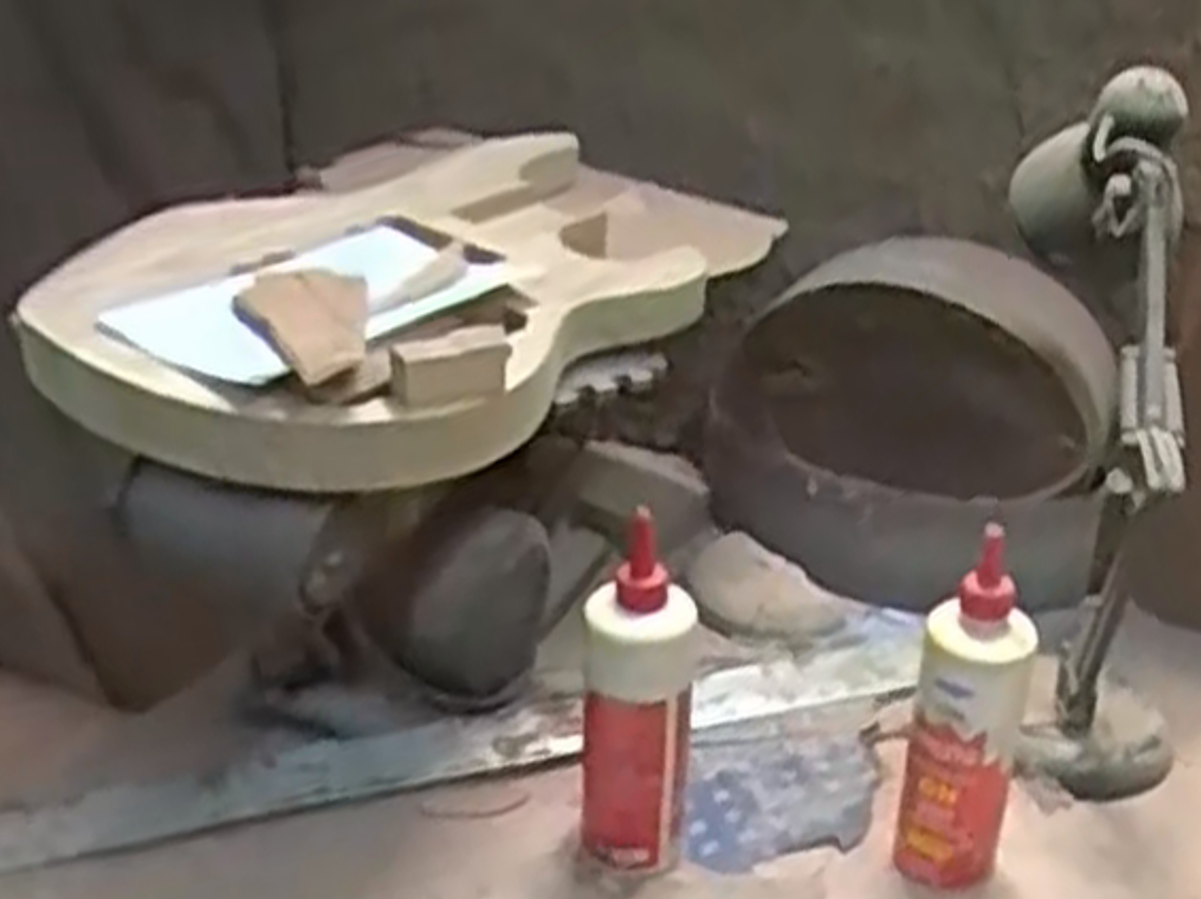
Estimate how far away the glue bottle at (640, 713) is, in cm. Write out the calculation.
Edges: (642, 508), (637, 875)
Actual size ≈ 22.2 cm
Apparent size = √((642 - 637)² + (875 - 508)²) = 367 px
Focal length ≈ 1630 px
Depth = focal length × actual size / apparent size = 1630 × 22.2 / 367 = 98.6 cm
